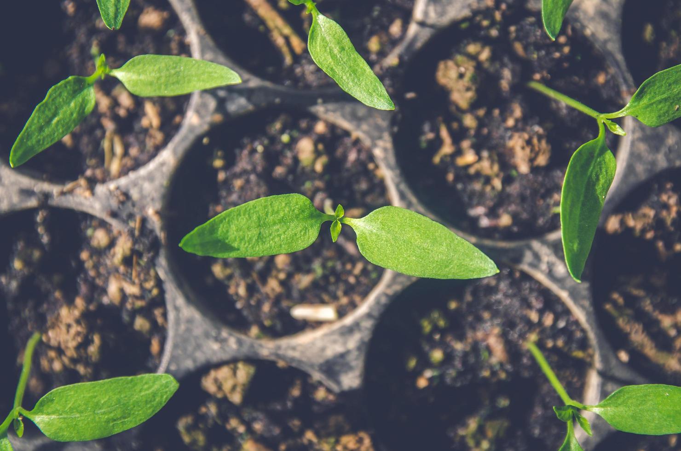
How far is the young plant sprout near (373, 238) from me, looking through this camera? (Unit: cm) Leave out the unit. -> 11.2
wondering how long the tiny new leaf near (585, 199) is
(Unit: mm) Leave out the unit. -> 26
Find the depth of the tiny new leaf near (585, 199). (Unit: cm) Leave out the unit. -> 11.3
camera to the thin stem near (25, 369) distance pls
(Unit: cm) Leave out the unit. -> 13.5
